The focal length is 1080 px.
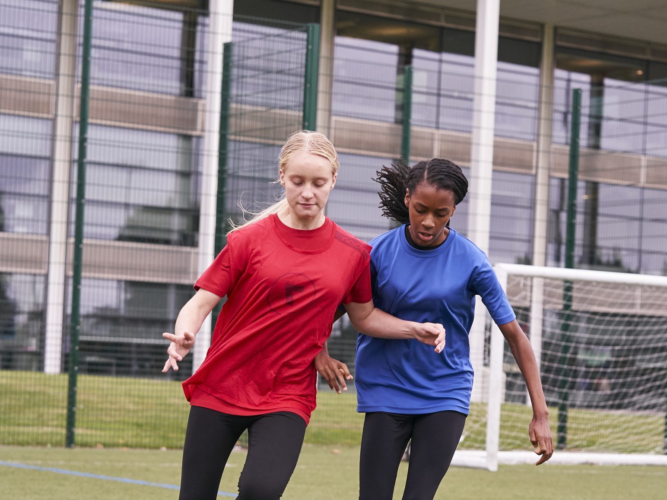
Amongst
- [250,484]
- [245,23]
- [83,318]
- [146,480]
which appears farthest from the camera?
[245,23]

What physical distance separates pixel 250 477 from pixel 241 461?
550 cm

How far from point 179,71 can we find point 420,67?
14378mm

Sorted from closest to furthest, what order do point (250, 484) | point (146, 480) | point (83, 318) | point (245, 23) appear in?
1. point (250, 484)
2. point (146, 480)
3. point (83, 318)
4. point (245, 23)

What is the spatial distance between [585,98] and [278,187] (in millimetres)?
17597

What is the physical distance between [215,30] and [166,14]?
4470 millimetres

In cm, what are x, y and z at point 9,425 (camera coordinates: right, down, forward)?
(-292, 158, 985)

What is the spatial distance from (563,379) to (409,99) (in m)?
3.59

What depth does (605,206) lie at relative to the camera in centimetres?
1698

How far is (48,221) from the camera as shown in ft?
37.4

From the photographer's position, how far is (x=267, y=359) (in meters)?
3.67

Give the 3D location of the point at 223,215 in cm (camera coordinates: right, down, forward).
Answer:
(-99, -31, 978)

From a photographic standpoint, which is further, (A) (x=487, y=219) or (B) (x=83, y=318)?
(A) (x=487, y=219)

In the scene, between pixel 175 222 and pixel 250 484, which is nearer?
pixel 250 484

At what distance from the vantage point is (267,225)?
12.4ft

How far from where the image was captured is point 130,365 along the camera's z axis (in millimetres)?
10838

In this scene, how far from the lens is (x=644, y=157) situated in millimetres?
15782

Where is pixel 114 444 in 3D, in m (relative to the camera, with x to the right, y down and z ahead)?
(-1.96, 1.74, 9.73)

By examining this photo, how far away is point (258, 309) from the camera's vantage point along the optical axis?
12.1 ft

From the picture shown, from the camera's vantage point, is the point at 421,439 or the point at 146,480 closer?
the point at 421,439

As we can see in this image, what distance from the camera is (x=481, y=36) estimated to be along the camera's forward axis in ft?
72.6

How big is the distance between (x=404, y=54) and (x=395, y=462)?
21.3 metres

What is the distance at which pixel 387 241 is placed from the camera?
4085mm
